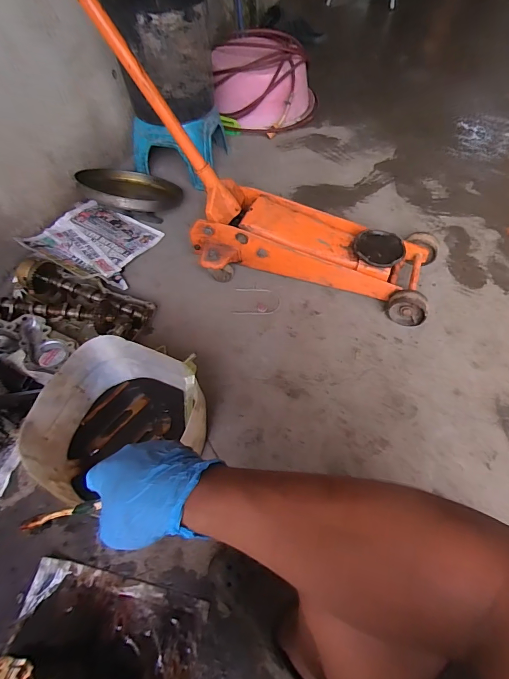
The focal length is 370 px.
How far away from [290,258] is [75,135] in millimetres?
790

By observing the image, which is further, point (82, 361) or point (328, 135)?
point (328, 135)

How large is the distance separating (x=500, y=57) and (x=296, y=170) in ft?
4.790

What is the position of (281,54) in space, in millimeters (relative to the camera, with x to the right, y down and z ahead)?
(105, -1108, 1381)

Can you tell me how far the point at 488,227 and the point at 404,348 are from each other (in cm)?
54.9

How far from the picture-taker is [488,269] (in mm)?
1043

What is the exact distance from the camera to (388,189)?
126.4cm

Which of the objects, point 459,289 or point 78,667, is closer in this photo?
point 78,667

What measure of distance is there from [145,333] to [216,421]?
30.3cm

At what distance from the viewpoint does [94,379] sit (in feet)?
2.679

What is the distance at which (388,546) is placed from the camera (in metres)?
0.219

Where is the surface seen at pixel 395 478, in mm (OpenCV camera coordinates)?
(283, 278, 760)

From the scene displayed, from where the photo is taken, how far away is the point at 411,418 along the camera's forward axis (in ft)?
2.706

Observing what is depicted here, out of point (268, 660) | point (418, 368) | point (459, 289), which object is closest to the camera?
point (268, 660)

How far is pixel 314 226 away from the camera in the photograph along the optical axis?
0.991 meters

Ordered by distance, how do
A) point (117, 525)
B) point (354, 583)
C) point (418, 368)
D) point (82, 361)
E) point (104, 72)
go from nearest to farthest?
point (354, 583) → point (117, 525) → point (82, 361) → point (418, 368) → point (104, 72)

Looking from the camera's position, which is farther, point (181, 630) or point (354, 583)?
point (181, 630)

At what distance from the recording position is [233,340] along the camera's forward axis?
0.935m

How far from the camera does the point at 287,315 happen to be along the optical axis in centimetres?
99.0

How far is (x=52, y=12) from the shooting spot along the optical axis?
94.2 centimetres

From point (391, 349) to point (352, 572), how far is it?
29.58 inches

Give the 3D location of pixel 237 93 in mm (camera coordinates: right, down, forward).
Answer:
(-63, -942, 1371)

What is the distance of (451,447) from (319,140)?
47.35 inches
